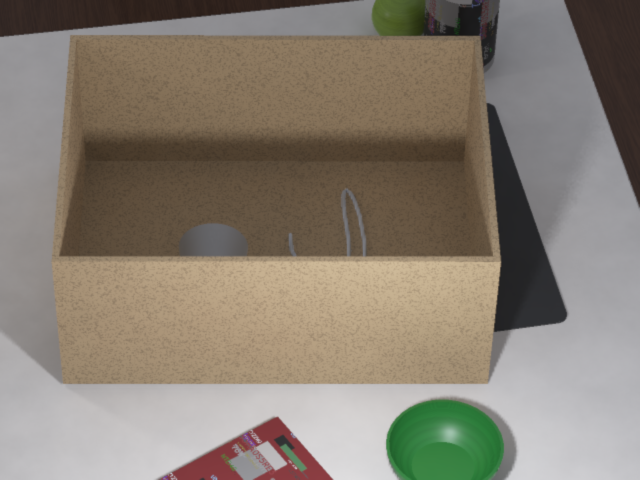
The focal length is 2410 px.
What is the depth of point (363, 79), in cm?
238.5
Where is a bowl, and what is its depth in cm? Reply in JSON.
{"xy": [444, 442], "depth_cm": 222.2}
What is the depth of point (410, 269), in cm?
215.4
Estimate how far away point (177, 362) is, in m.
2.243
